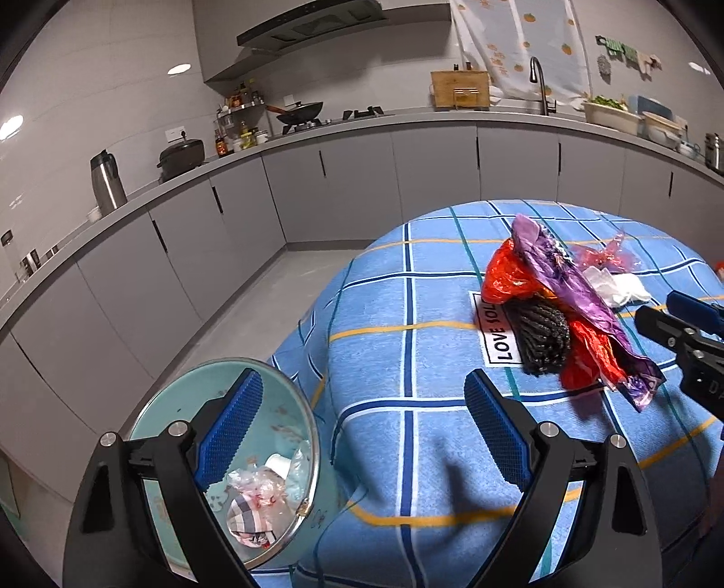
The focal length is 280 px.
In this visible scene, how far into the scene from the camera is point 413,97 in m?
1.482

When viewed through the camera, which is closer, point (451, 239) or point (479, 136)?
point (451, 239)

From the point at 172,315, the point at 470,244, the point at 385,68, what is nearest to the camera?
the point at 470,244

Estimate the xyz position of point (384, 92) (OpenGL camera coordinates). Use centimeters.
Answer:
(14.9, 137.8, -151.1)

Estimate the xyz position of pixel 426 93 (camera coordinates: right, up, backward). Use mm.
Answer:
(420, 1335, -1441)

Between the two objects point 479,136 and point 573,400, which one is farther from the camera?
point 479,136

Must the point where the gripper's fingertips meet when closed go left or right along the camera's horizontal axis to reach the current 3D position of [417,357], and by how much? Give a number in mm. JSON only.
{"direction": "right", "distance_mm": 42}

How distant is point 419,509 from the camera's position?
114 mm

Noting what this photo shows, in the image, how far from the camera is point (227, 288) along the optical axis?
138.9cm

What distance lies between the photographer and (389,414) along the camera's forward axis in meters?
0.170

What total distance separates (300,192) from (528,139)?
1301 millimetres

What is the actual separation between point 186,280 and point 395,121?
124.7 cm

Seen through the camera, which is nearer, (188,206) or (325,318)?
(325,318)

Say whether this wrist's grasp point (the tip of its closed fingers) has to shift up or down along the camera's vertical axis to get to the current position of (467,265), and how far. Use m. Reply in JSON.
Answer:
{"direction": "up", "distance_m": 0.072}

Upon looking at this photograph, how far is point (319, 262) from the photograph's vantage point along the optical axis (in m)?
1.688

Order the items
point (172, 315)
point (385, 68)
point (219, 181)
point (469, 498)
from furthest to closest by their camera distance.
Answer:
point (385, 68) → point (219, 181) → point (172, 315) → point (469, 498)

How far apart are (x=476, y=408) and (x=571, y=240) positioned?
36.8 cm

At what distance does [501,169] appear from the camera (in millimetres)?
1143

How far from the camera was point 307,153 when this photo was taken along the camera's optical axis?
1.403 m

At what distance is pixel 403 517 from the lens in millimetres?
114

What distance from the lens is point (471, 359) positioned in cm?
20.0

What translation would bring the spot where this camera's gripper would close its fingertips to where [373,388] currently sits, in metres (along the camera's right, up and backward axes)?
(0.008, -0.030, -0.062)

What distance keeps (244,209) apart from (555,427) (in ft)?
5.405

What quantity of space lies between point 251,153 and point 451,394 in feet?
5.479

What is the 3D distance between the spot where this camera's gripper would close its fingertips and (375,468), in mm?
68

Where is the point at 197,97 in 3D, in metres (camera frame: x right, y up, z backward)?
(-1.231, 1.489, -1.398)

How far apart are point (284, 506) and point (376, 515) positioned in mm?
187
